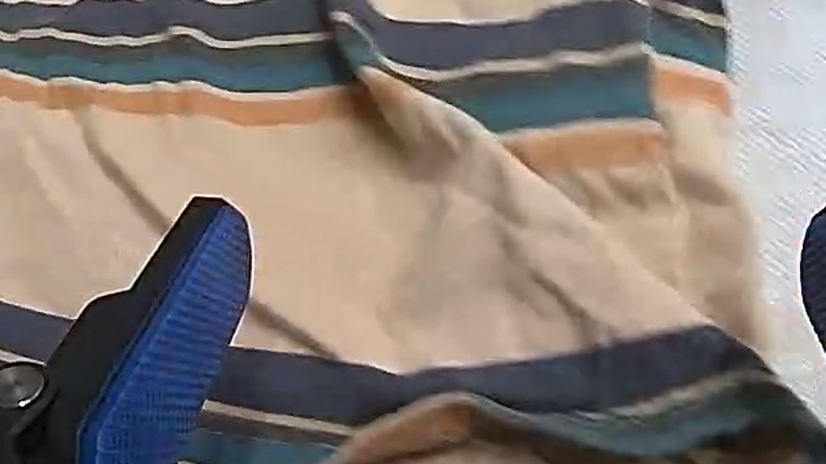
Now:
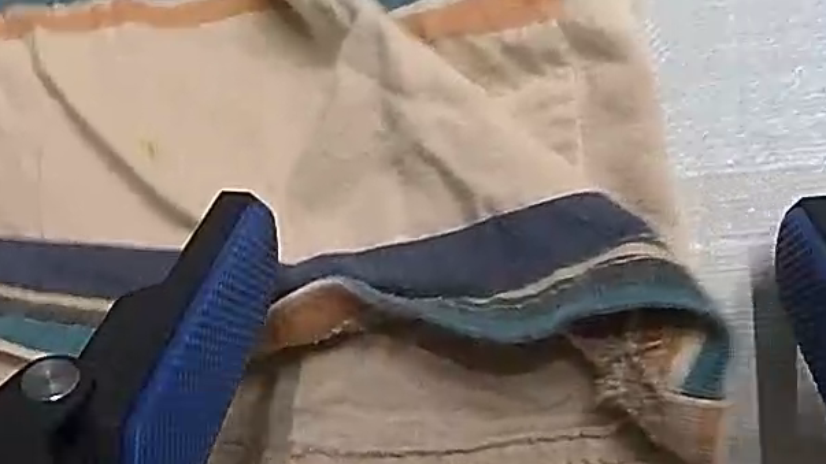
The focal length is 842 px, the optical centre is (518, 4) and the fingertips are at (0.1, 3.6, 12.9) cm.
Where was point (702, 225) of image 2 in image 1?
[790, 351]
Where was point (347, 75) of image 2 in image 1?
[455, 198]
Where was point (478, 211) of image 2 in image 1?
[595, 336]
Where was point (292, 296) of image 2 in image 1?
[410, 408]
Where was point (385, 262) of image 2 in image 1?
[498, 377]
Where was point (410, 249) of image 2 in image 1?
[524, 367]
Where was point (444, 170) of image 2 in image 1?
[563, 298]
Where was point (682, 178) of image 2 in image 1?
[773, 307]
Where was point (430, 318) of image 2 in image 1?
[552, 432]
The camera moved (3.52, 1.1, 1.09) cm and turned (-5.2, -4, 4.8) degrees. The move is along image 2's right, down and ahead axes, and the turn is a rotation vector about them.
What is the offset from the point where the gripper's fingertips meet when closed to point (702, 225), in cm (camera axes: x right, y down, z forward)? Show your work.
In image 1: (790, 351)
Lens distortion: too large to triangulate
Depth by eye ≈ 13.5 cm
Right of the camera ≈ 3.1 cm
Down from the camera ≈ 3.7 cm
Offset = (right, down, depth) − fingertips = (3.1, 3.7, 13.5) − (0.1, 3.6, 12.9) = (3.0, 0.1, 0.6) cm
Would closing now pinch that exact spot? maybe
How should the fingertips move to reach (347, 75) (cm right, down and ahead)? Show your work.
In image 1: (455, 198)
Lens distortion: small
With the camera's turn undone = (455, 198) rotated by (5.2, 4, -4.8) degrees = (527, 121)
Shift in x = 527 − 347 = 180 px
Pixels from centre = 527 − 518 = 9 px
Depth = (focal length × move right − pixels from centre × move ahead) / shift = (842 × 3.52 − 9 × 1.09) / 180 = (2963.84 − 9.81) / 180 = 2954.03 / 180 = 16.4 cm
Right of the camera = (x − centre x) × depth / focal length = (347 − 518) × 16.4 / 842 = -3.3 cm
Down from the camera = (y − centre y) × depth / focal length = (75 − 4) × 16.4 / 842 = 1.4 cm
Offset = (right, down, depth) − fingertips = (-3.3, 1.4, 16.4) − (0.1, 3.6, 12.9) = (-3.4, -2.2, 3.5) cm
Would closing now pinch that exact spot? no
